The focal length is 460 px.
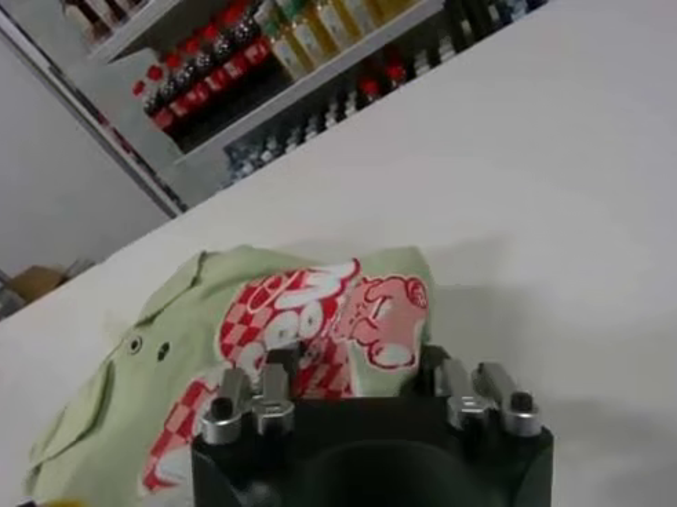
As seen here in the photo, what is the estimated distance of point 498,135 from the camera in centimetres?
33.4

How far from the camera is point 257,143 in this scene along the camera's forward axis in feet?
5.125

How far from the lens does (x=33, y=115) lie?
2.088m

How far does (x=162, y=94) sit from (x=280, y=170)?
3.095 ft

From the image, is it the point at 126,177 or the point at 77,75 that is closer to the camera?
the point at 77,75

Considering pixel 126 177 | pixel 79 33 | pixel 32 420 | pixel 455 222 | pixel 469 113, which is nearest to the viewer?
pixel 455 222

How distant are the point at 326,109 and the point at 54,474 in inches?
51.28

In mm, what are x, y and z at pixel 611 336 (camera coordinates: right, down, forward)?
(111, 34, 182)

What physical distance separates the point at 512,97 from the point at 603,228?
0.179 meters

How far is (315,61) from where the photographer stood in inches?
47.55

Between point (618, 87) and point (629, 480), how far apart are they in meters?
0.250

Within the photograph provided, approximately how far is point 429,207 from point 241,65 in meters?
1.077

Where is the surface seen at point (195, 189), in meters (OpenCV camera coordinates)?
(-0.459, -0.205, 1.472)

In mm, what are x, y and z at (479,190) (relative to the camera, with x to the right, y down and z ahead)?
(93, -41, 300)

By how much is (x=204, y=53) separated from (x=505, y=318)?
1257 millimetres

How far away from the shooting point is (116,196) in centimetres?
232.0

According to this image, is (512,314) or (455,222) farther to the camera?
(455,222)

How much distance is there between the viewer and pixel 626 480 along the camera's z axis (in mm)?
146

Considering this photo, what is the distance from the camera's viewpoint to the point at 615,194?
0.760 feet

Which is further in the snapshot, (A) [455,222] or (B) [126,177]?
(B) [126,177]

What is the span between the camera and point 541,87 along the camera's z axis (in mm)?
347

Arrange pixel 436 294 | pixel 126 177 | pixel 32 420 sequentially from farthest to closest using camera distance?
pixel 126 177 → pixel 32 420 → pixel 436 294

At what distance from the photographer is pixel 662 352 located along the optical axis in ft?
0.545
